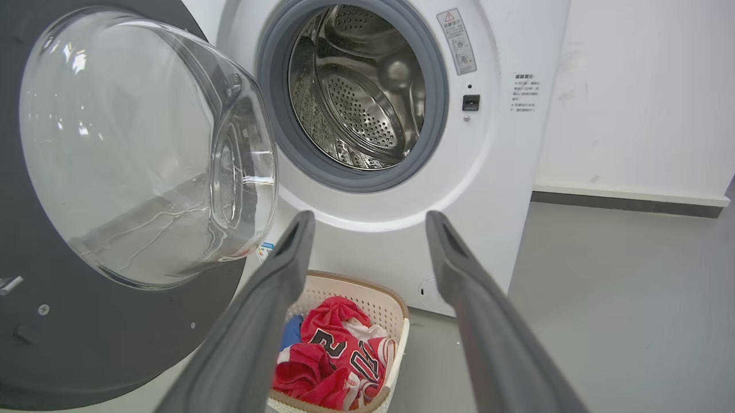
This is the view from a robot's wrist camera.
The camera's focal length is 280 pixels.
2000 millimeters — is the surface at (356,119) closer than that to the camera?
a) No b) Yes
b
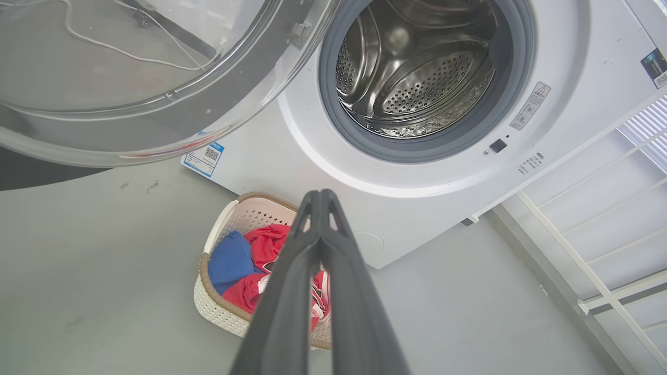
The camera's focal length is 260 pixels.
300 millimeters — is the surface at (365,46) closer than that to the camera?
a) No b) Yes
a
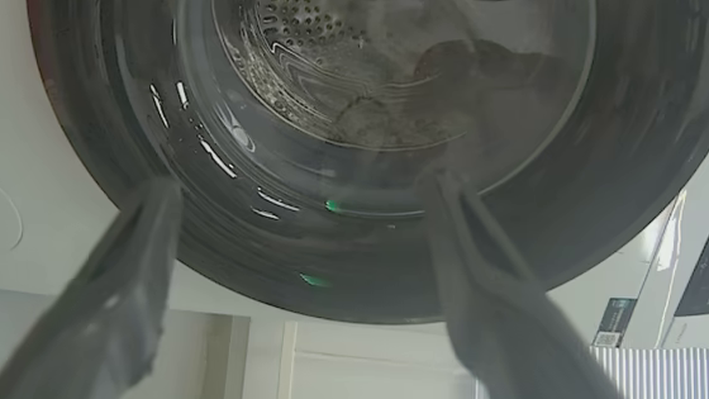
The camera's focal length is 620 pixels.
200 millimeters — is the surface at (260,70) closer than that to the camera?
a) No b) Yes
a
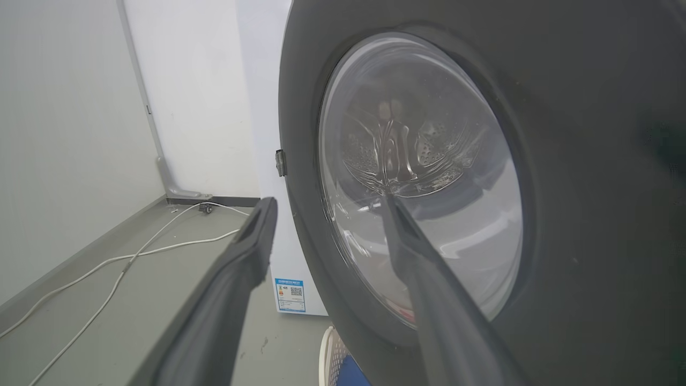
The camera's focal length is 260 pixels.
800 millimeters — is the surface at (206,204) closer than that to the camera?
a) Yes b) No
b
